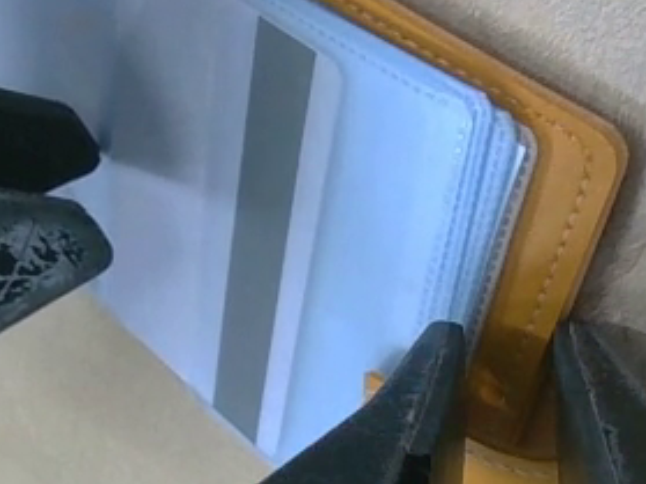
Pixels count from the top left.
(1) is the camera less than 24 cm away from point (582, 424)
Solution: Yes
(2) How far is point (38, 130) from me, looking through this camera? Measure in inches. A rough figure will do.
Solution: 8 in
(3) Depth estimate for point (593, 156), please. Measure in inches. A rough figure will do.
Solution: 5 in
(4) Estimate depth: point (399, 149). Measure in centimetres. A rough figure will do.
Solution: 15 cm
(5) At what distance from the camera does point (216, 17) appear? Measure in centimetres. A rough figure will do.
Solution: 17 cm
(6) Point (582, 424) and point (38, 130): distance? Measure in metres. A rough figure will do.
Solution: 0.13 m
